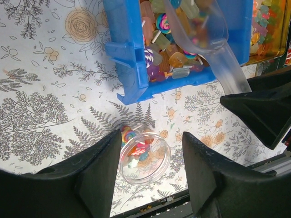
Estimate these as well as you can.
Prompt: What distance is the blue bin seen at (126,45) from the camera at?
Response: approx. 7.1 inches

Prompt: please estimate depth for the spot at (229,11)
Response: approx. 9.1 inches

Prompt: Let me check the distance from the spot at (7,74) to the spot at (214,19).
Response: approx. 10.4 inches

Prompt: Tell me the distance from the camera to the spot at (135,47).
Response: approx. 6.9 inches

